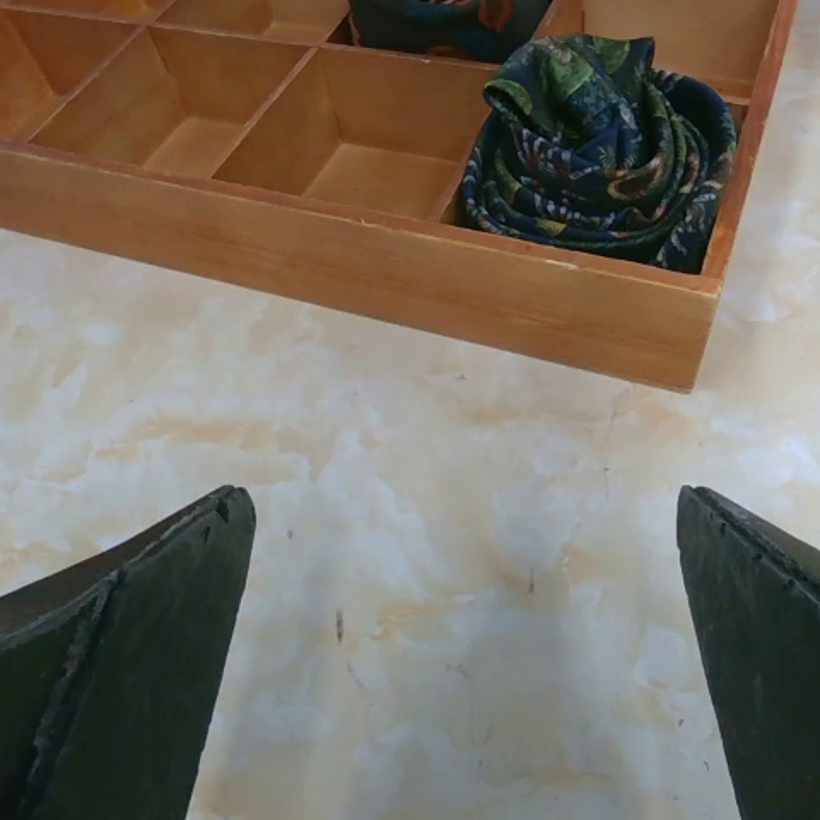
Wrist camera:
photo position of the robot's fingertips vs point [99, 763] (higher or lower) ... higher
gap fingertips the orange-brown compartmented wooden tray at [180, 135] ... 27.7cm
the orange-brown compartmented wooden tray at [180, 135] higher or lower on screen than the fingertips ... higher
